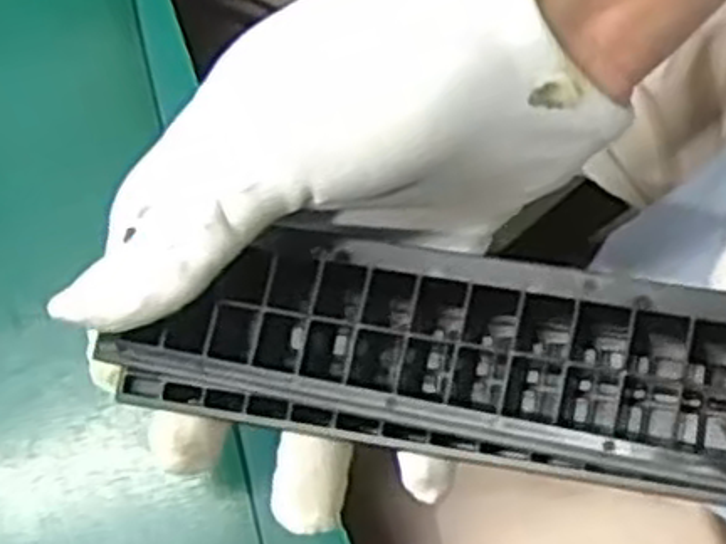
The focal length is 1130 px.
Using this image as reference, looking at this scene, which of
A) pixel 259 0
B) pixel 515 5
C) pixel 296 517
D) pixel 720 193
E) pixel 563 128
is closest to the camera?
pixel 515 5

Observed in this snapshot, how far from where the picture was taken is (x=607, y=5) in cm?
22.7

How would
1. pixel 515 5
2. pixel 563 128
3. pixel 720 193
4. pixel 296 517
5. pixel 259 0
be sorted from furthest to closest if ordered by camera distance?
pixel 259 0 > pixel 720 193 > pixel 296 517 > pixel 563 128 > pixel 515 5

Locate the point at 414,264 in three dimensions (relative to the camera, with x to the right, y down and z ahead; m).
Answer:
(0.011, -0.002, 0.251)

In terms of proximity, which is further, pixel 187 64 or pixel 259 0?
pixel 259 0

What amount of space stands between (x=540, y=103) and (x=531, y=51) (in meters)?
0.01

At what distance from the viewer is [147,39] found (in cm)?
37.5

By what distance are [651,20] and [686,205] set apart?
14.5 centimetres

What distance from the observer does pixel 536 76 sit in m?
0.22

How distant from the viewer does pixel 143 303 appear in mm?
241

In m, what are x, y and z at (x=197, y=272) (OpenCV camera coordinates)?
(-0.035, 0.000, 0.239)

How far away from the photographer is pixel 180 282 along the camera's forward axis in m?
0.24

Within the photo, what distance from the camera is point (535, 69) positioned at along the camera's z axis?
0.720 ft

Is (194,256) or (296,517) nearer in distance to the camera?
(194,256)

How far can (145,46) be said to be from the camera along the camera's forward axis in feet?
1.23

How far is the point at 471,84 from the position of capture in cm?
21.7

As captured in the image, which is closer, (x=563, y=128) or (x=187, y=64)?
(x=563, y=128)

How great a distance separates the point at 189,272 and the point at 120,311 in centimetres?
1.8

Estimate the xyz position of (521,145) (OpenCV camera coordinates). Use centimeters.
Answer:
(3.3, -2.7, 23.6)

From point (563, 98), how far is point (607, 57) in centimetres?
1.4

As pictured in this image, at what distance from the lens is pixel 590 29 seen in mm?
228

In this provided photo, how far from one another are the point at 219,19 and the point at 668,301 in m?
0.35
